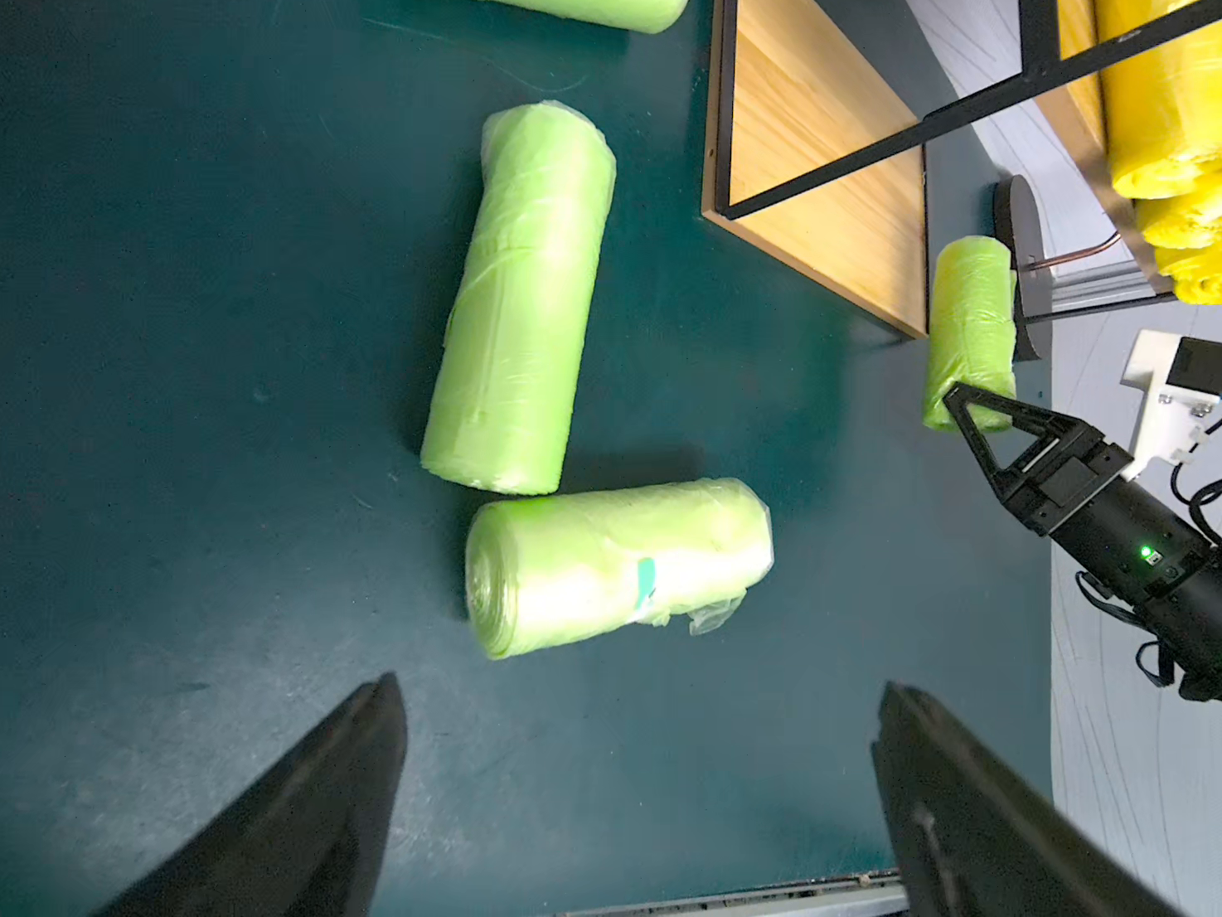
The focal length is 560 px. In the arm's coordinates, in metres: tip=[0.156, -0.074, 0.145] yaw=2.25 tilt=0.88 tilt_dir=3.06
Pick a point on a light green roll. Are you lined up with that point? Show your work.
Light green roll: at (577, 566)
Where the gripper would land if it went straight down: (391, 592)
Offset right in the picture ≈ 0.050 m
Offset up in the picture ≈ 0.008 m
Picture right, in the arm's axes = (cos(yaw), sin(yaw)) = (cos(2.25), sin(2.25)) = (-0.628, 0.778)
Picture up, in the arm's axes = (-sin(yaw), cos(yaw)) = (-0.778, -0.628)
Move = offset right * picture right + offset up * picture up = 0.050 * (-0.628, 0.778) + 0.008 * (-0.778, -0.628) = (-0.038, 0.034) m
New position = tip + move = (0.156, -0.074) + (-0.038, 0.034) = (0.118, -0.040) m
Distance to move = sqrt((-0.038)^2 + 0.034^2) = 0.051 m
Lined up (within 0.02 m)? 0.051 >= 0.02, so no
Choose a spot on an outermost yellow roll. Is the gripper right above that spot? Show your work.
Outermost yellow roll: at (1185, 96)
Where the gripper would land if it went straight down: (391, 592)
Offset right in the picture ≈ 0.212 m
Offset up in the picture ≈ 0.169 m
Picture right, in the arm's axes = (cos(yaw), sin(yaw)) = (cos(2.25), sin(2.25)) = (-0.628, 0.778)
Picture up, in the arm's axes = (-sin(yaw), cos(yaw)) = (-0.778, -0.628)
Move = offset right * picture right + offset up * picture up = 0.212 * (-0.628, 0.778) + 0.169 * (-0.778, -0.628) = (-0.265, 0.059) m
New position = tip + move = (0.156, -0.074) + (-0.265, 0.059) = (-0.109, -0.015) m
Distance to move = sqrt((-0.265)^2 + 0.059^2) = 0.271 m
Lined up (within 0.02 m)? 0.271 >= 0.02, so no
